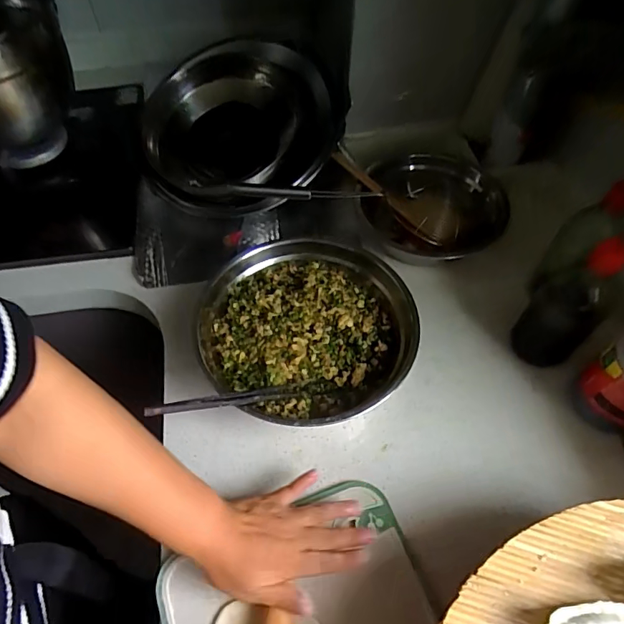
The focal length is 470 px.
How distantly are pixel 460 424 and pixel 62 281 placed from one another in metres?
0.633

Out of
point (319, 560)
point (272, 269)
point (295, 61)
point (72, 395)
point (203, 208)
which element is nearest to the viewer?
point (72, 395)

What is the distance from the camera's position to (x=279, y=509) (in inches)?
17.98

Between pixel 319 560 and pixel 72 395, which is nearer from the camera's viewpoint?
pixel 72 395

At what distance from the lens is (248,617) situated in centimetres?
43.6

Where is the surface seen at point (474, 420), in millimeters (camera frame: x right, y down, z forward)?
(203, 137, 579)

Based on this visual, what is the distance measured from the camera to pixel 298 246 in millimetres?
653

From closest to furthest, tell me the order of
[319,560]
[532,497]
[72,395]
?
[72,395] → [319,560] → [532,497]

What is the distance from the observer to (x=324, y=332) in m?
0.580

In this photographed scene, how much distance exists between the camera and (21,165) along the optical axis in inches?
35.12

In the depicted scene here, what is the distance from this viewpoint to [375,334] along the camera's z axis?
0.590 m

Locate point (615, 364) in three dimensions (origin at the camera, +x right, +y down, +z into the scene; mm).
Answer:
(322, 57, 500)

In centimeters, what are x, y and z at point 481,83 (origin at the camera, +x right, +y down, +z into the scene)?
(27.6, -37.2, 79.7)

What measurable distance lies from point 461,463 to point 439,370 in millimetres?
126

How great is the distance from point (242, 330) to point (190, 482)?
0.702ft

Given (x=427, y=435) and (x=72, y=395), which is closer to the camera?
(x=72, y=395)

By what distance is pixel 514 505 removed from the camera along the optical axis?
51.2cm

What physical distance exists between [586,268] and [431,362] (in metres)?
0.208

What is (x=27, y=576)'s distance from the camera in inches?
14.63

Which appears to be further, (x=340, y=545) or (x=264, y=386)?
(x=264, y=386)

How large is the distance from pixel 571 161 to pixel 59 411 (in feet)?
2.737

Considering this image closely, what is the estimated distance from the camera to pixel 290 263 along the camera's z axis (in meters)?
0.662

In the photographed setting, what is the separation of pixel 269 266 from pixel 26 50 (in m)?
0.641
